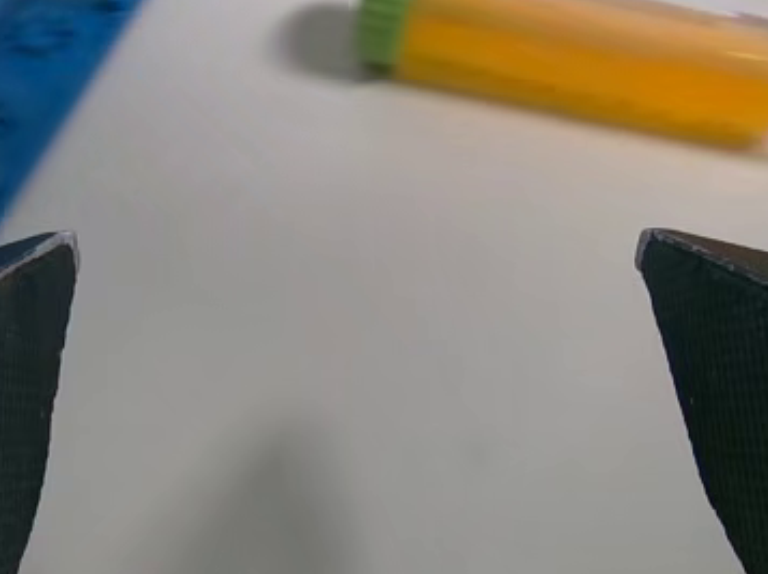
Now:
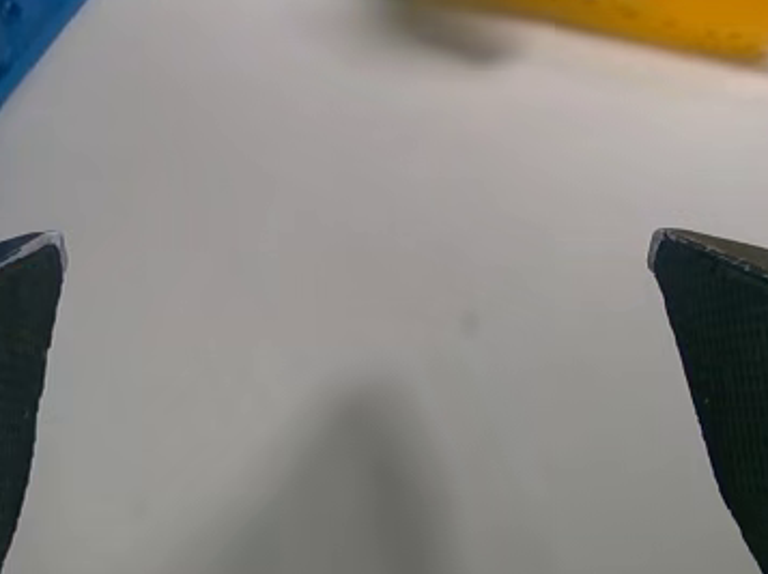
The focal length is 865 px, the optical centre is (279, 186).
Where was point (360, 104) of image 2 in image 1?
[360, 213]
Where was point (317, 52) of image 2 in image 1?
[314, 156]
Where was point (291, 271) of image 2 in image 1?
[301, 405]
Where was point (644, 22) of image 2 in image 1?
[637, 112]
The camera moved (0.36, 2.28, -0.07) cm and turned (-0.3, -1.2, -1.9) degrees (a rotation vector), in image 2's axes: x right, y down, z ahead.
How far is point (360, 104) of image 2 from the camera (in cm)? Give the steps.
Match in image 1: (360, 213)
Lens distortion: small
Corrected for the turn = (360, 213) rotated by (0.3, 1.2, 1.9) degrees = (377, 211)
Shift in y = 211 - 104 = 107 px
Pixels from centre = 211 - 186 = 25 px
Depth = (focal length × move down - pixels from centre × move ahead) / shift = (865 × 2.28 - 25 × (-0.07)) / 107 = (1972.2 - (-1.75)) / 107 = 1973.95 / 107 = 18.4 cm
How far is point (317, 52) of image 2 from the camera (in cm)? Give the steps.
Match in image 1: (314, 156)
Lens distortion: small
Corrected for the turn = (314, 156) rotated by (0.3, 1.2, 1.9) degrees = (333, 153)
Shift in y = 153 - 52 = 101 px
Pixels from centre = 153 - 186 = -33 px
Depth = (focal length × move down - pixels from centre × move ahead) / shift = (865 × 2.28 - (-33) × (-0.07)) / 101 = (1972.2 - 2.31) / 101 = 1969.89 / 101 = 19.5 cm
